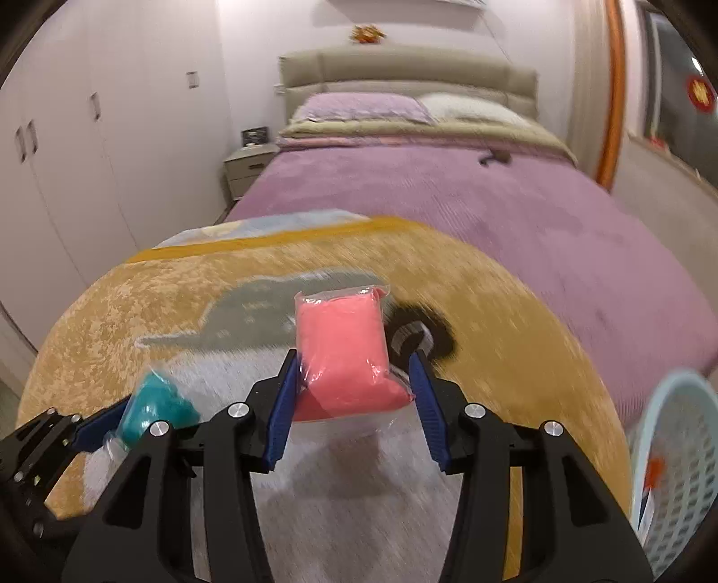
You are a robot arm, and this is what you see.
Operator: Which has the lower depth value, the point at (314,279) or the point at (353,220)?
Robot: Pretty sure it's the point at (314,279).
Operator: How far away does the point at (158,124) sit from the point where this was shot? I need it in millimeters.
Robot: Close to 960 millimetres.
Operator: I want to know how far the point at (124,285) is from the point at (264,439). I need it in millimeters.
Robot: They're about 283 millimetres apart.
